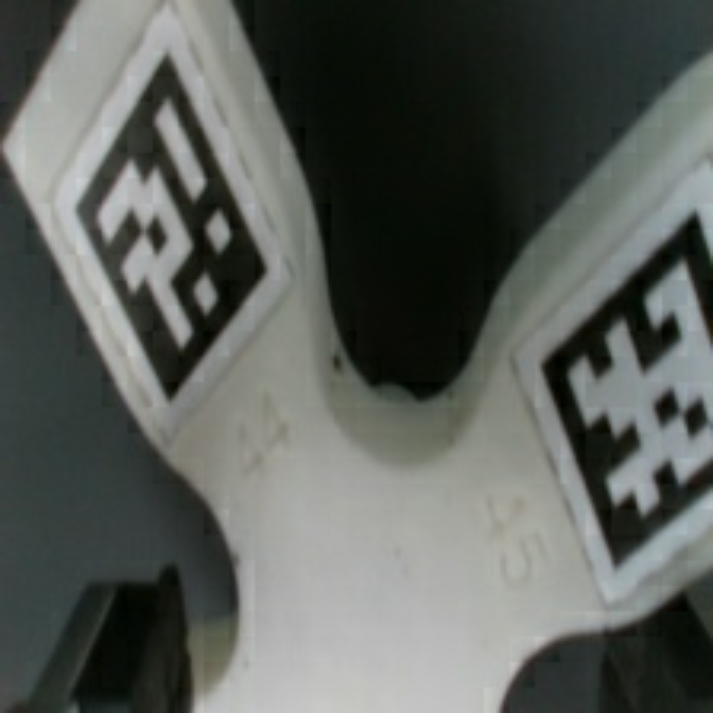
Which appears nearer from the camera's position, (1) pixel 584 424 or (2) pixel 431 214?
(1) pixel 584 424

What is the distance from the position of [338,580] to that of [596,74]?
69 millimetres

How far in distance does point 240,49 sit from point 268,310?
0.072 ft

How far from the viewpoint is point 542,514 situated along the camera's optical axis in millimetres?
72

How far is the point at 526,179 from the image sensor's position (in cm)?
9.7

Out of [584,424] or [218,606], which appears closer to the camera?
[584,424]

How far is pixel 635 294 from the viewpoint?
2.57 inches

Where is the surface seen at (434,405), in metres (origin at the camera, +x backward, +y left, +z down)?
(-0.081, -0.012, 0.005)

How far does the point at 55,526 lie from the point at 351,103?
0.303ft

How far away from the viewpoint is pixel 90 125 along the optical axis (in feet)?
0.239

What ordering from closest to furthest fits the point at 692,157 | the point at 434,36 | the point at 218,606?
the point at 692,157, the point at 434,36, the point at 218,606

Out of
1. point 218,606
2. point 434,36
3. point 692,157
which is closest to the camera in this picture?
point 692,157

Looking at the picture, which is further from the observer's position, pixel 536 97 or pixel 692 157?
pixel 536 97

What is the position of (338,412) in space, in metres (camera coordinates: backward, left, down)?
(-0.077, 0.003, 0.005)

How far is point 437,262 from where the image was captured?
0.101 meters

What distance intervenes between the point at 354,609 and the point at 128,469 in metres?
0.065

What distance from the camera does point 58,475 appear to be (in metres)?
0.120

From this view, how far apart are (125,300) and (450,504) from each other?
0.171 ft

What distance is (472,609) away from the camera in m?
0.077

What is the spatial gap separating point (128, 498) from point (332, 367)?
66 millimetres

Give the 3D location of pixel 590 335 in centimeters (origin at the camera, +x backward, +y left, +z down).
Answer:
(-6.7, -3.0, -0.1)

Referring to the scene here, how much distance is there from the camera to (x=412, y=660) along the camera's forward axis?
8.0cm

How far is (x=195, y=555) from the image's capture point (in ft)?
0.391
